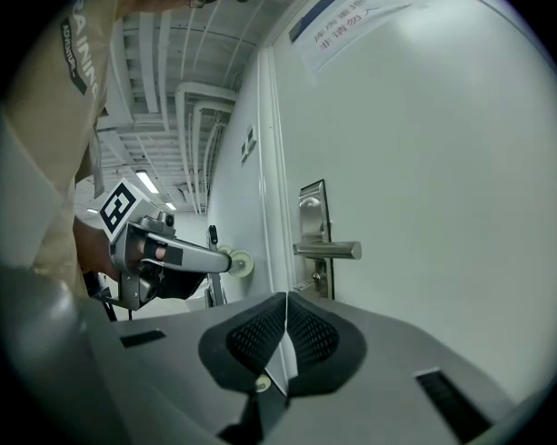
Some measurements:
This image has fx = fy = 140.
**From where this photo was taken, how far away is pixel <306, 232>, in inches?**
11.4 in

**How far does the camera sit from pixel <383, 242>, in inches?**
6.3 in

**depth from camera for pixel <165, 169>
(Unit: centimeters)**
239.1 cm

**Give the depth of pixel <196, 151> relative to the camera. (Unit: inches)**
64.4 in

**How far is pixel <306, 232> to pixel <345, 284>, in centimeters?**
13.0 cm

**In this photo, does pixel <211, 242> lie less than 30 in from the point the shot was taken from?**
yes

